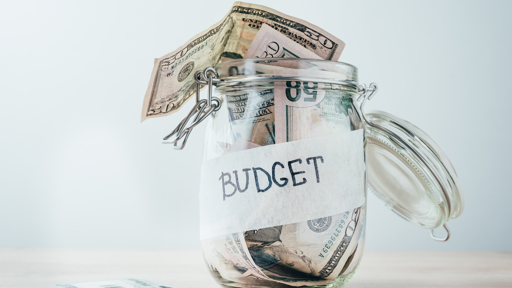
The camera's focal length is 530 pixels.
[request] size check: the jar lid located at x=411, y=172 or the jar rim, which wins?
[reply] the jar lid
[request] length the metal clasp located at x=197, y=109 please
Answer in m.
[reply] roughly 0.060 m
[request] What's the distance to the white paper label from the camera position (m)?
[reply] roughly 0.331 m
